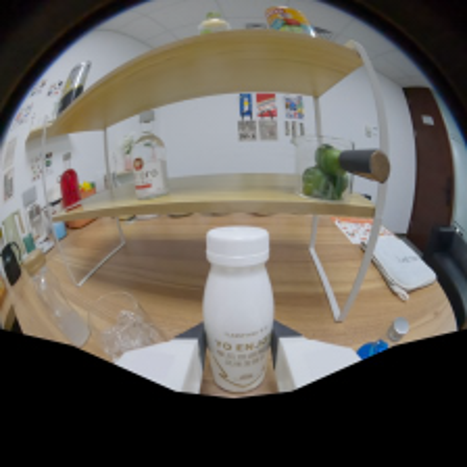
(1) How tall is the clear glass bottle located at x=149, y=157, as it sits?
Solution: It stands 0.25 m high.
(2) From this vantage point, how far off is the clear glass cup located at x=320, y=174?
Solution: 0.13 m.
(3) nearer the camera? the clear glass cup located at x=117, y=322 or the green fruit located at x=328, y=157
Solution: Should be the green fruit.
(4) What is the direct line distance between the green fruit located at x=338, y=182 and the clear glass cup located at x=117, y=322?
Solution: Approximately 0.26 m.
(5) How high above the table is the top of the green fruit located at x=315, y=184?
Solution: Its top is 0.19 m up.
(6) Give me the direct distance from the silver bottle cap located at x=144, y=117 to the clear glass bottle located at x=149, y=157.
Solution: The distance is about 0.05 m.
